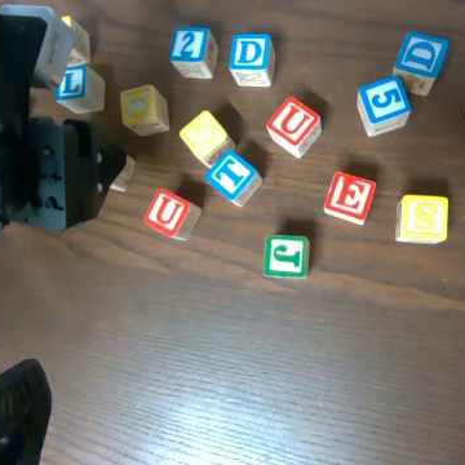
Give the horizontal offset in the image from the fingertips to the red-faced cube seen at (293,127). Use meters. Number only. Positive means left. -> -0.033
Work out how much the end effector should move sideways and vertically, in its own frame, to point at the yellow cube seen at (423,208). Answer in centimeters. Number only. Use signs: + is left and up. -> [-11.9, -3.4]
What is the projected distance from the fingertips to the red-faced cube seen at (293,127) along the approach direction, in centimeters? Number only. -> 24.6
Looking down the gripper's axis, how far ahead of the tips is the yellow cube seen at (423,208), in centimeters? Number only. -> 19.7
